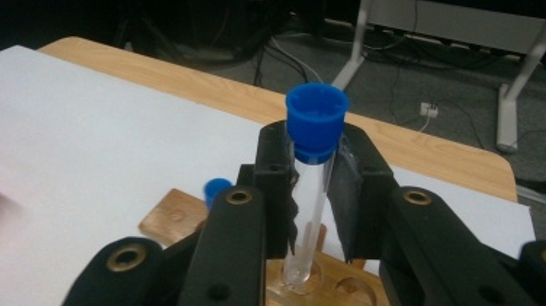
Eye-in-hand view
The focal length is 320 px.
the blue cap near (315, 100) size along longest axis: 0.8 inches
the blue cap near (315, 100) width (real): 0.5 inches
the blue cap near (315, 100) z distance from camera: 2.9 inches
